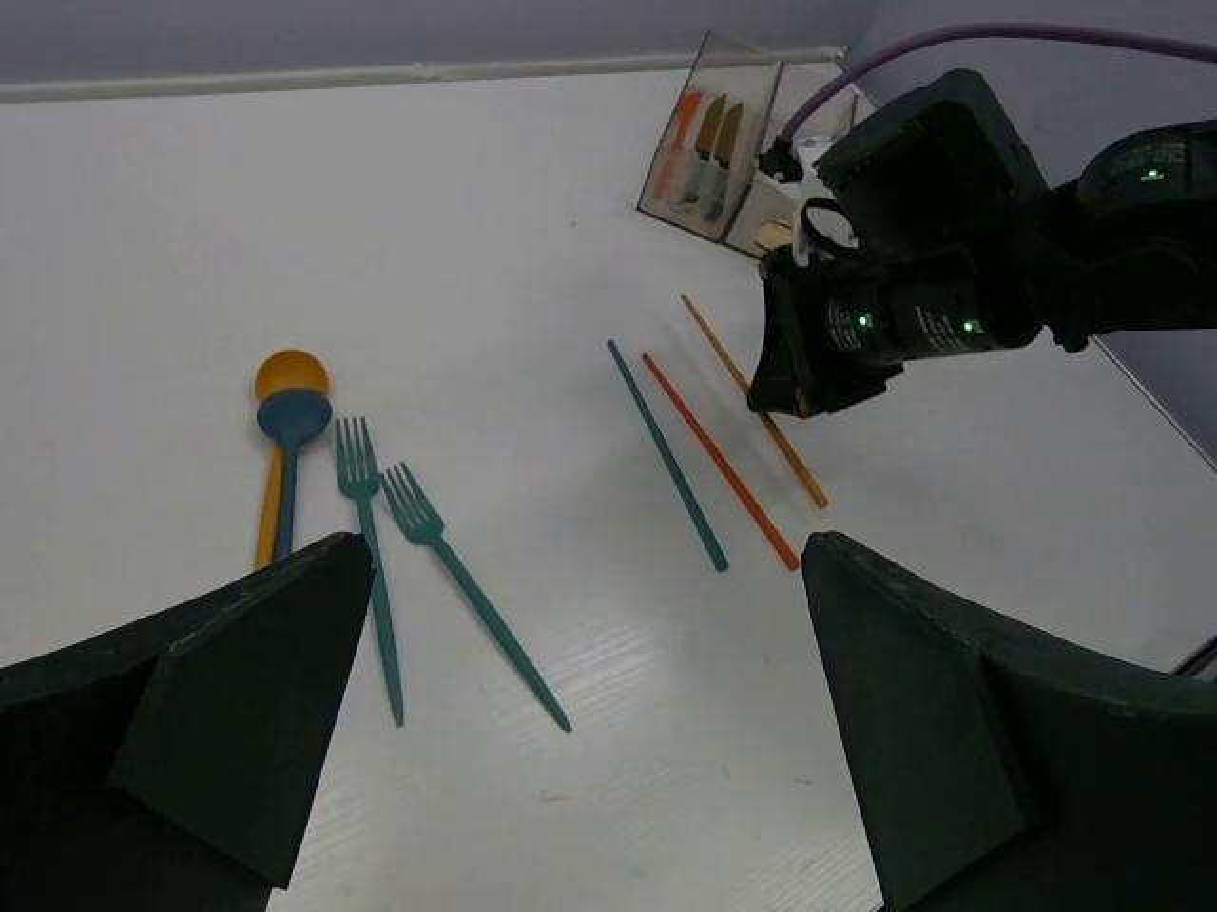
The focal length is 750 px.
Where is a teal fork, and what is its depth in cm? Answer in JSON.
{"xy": [421, 521], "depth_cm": 42.8}
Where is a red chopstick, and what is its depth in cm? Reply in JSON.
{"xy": [784, 550], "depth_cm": 48.4}
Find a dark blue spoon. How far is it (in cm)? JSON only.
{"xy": [293, 417], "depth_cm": 42.8}
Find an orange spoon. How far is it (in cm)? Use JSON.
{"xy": [289, 369], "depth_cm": 44.6}
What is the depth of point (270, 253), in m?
0.506
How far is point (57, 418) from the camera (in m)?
0.405
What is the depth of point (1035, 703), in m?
0.070
